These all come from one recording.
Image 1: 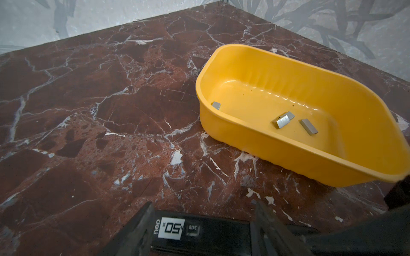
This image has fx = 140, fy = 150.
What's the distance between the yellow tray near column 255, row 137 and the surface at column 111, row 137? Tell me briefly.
~18.5 centimetres
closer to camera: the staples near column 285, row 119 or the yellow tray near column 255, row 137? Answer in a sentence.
Pretty sure it's the yellow tray.
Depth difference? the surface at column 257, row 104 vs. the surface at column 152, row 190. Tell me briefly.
Around 9.3 centimetres deeper.
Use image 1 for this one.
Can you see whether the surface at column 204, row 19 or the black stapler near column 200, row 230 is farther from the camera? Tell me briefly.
Looks like the surface at column 204, row 19.
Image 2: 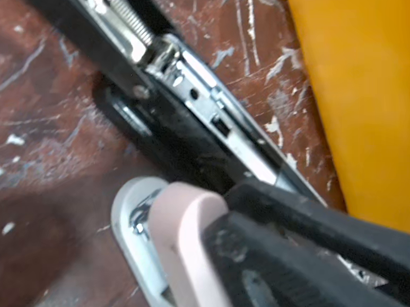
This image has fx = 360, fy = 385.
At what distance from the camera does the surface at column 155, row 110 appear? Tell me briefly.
Around 11.6 centimetres.
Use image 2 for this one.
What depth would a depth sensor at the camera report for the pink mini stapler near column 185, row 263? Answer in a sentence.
That's 10.6 centimetres.
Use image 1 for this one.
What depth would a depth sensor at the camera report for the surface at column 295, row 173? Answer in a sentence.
The surface at column 295, row 173 sits about 19.5 centimetres away.
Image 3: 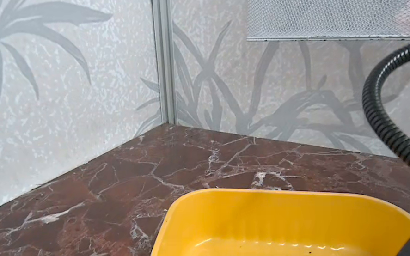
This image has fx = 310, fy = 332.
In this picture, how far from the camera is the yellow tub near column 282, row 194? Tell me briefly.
34.5 centimetres, roughly.
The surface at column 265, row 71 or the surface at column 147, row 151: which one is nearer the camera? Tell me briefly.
Should be the surface at column 147, row 151.
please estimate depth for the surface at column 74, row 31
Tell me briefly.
Maybe 63.1 centimetres.
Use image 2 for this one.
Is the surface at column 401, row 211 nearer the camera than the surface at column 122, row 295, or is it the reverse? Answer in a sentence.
It looks like the surface at column 122, row 295 is nearer.
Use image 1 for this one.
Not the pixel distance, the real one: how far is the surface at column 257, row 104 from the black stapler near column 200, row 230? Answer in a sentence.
I'd say 20.6 centimetres.
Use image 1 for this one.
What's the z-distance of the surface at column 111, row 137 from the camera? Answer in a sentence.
I'd estimate 19.5 centimetres.
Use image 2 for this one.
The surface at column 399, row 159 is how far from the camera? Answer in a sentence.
That's 19.8 centimetres.
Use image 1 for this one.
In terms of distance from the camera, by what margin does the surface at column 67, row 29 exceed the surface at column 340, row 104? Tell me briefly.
by 10.9 centimetres
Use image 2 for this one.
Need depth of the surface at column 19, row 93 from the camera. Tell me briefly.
Roughly 10.5 centimetres.
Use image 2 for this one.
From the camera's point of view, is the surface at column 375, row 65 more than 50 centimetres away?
No.
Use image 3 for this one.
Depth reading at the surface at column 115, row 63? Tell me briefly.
Estimated at 73.1 centimetres.
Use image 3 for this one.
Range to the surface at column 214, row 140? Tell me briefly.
Somewhere near 71.3 centimetres.
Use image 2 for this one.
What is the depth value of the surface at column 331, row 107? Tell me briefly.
Approximately 21.3 centimetres.
